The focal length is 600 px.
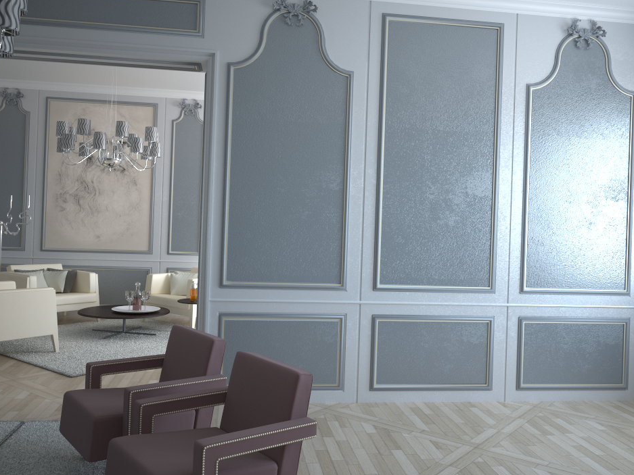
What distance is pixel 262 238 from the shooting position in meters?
3.87

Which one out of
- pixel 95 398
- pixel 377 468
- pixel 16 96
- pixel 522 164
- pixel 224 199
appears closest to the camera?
pixel 95 398

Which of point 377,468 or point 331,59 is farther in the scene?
point 331,59

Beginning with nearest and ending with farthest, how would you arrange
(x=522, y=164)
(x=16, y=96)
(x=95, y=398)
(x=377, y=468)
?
(x=95, y=398), (x=377, y=468), (x=522, y=164), (x=16, y=96)

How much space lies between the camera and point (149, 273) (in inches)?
288

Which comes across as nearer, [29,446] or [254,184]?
[29,446]

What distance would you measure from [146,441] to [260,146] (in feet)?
7.06

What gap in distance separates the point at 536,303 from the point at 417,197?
112 centimetres

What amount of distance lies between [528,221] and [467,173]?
1.79ft

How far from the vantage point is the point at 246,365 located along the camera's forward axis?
7.92 feet

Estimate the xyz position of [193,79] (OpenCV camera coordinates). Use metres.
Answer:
(-1.37, -1.77, 6.66)

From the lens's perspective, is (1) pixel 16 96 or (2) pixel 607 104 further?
(1) pixel 16 96

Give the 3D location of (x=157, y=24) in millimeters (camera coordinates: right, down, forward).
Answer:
(-1000, -1341, 3749)

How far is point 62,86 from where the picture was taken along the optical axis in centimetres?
712

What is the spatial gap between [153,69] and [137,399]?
4.65 meters

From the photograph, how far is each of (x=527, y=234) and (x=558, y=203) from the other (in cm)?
32

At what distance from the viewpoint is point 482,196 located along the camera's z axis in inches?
160

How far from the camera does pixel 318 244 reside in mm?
3920

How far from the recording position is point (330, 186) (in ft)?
12.9

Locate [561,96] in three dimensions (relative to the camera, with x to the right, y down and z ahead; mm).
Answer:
(1692, -975, 4123)

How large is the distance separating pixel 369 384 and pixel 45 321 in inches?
111

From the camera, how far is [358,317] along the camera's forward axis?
397cm

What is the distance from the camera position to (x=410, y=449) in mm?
3171
